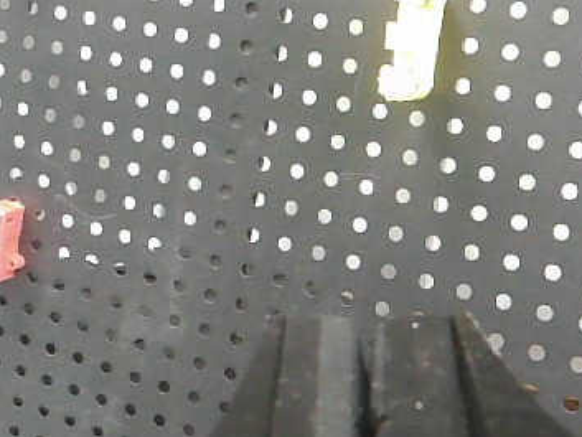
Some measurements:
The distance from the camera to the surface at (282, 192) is 0.357 metres.
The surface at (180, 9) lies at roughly 0.365 metres from the camera.
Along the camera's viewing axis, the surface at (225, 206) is 0.370 metres out.
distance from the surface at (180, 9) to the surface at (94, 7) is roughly 0.046 metres
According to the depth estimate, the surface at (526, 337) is 0.322 metres from the camera.
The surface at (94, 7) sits 0.384 metres from the camera.
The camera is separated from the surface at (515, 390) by 0.091 metres.
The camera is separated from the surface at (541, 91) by 0.305 metres.
